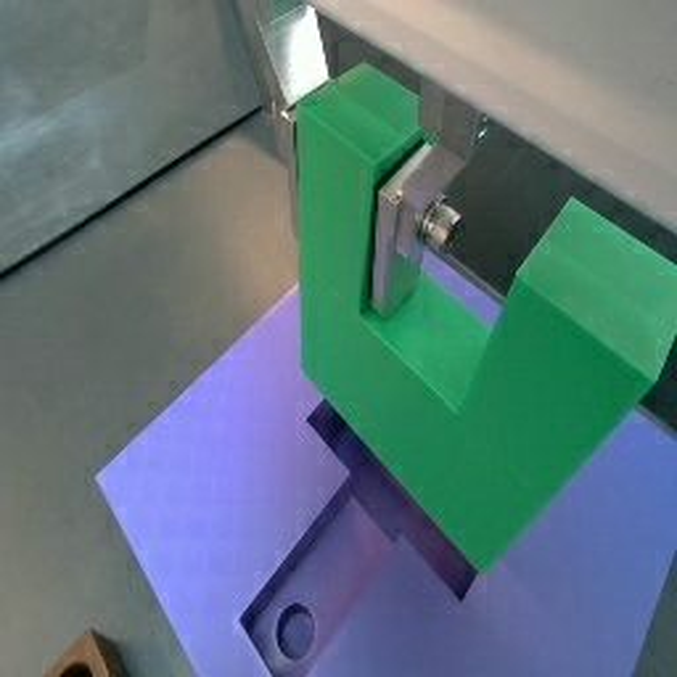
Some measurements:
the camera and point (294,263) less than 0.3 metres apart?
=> No.
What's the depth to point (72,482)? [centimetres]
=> 27.5 centimetres.
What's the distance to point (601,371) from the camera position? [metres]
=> 0.087 metres.
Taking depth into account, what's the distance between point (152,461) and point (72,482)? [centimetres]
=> 9.6 centimetres.
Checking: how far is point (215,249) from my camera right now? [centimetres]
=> 37.9 centimetres.
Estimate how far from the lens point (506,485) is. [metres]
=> 0.124 metres.
